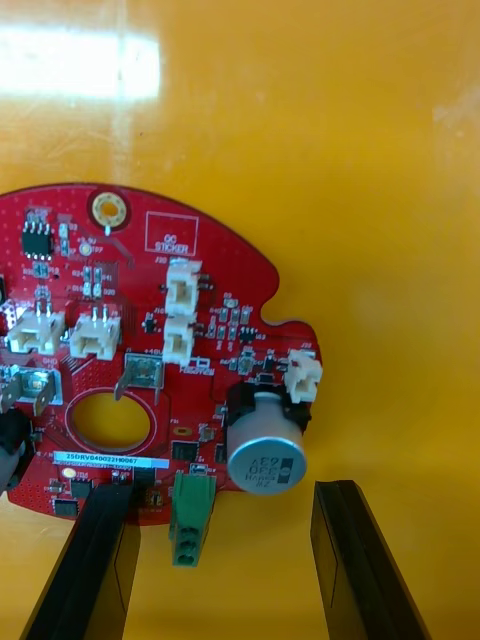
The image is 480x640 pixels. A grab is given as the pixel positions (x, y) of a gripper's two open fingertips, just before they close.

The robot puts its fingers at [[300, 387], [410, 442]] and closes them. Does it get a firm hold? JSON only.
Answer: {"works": false, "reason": "finger_hits_object"}

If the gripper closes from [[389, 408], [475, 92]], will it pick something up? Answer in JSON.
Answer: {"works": false, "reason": "misses"}

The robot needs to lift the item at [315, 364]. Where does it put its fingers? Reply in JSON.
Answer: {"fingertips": [[157, 411], [374, 416]]}

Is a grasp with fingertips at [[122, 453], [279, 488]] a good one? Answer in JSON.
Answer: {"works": false, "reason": "slips"}

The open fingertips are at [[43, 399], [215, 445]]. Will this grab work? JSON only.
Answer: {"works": false, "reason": "misses"}

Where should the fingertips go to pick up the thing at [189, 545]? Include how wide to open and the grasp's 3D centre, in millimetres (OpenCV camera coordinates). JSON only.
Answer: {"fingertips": [[126, 490], [244, 520]], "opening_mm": 32, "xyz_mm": [-11, 50, 100]}

